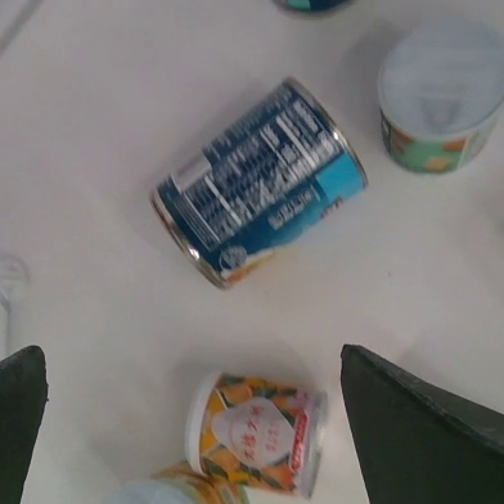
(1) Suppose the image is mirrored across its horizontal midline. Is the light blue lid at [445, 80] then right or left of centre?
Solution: right
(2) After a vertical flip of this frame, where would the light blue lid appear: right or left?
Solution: right
